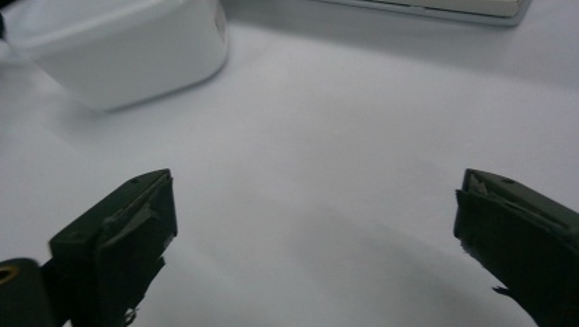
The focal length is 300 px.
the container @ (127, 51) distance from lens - 18 centimetres.
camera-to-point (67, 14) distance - 17 centimetres.
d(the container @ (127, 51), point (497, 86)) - 21 centimetres.
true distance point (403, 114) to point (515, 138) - 5 centimetres.
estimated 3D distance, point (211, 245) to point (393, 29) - 18 centimetres.
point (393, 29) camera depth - 20 centimetres.
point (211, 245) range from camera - 14 centimetres.
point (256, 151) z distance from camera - 17 centimetres.
